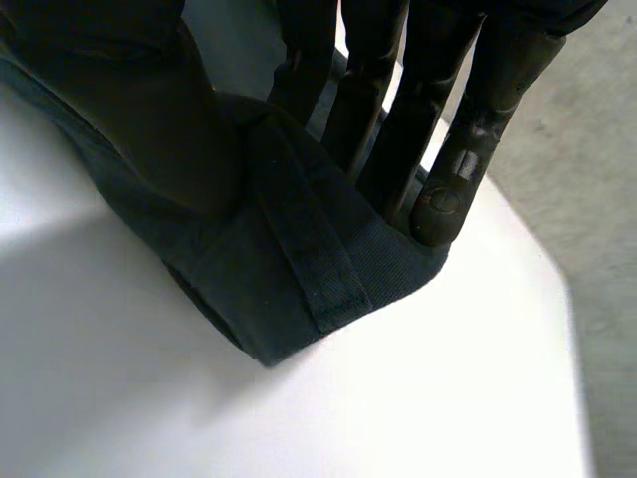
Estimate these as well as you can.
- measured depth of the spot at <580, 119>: 0.586 metres
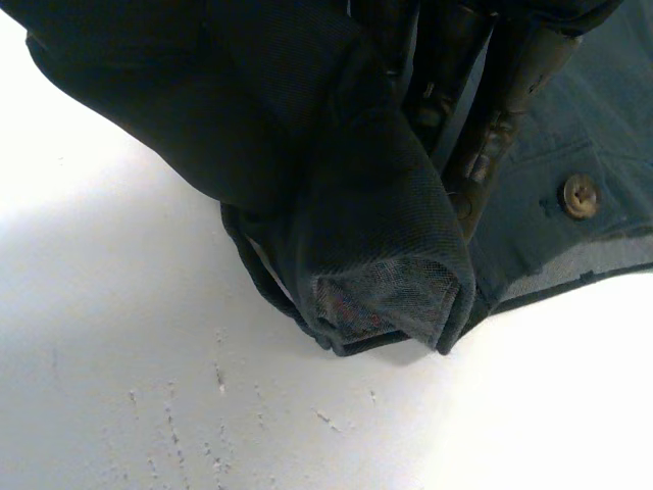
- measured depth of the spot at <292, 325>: 0.119 metres
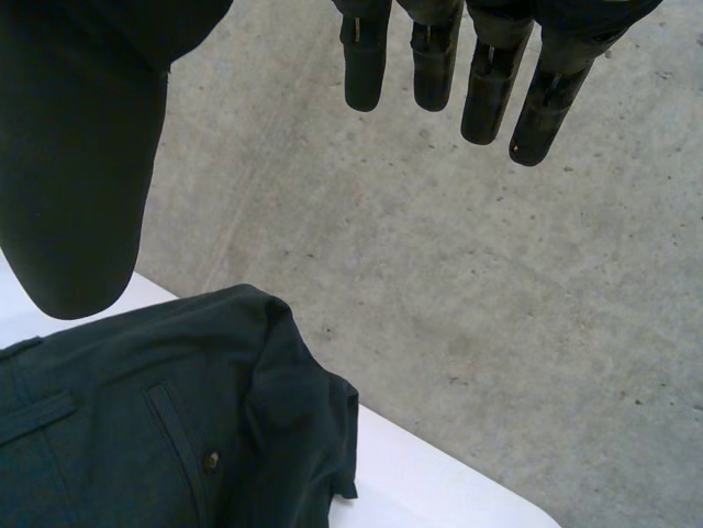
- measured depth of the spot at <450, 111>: 0.601 metres
